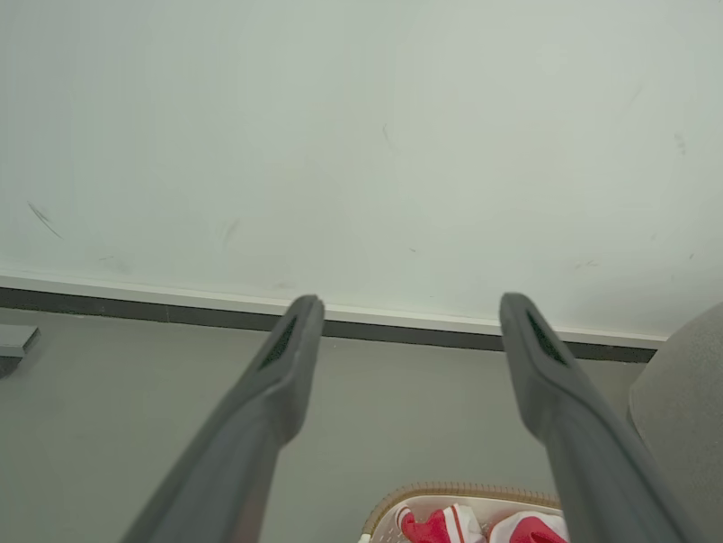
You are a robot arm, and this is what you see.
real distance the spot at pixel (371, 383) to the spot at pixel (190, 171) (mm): 424
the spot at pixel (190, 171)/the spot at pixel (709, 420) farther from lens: spot at pixel (190, 171)
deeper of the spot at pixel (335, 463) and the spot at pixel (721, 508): spot at pixel (335, 463)
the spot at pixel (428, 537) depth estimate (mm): 390
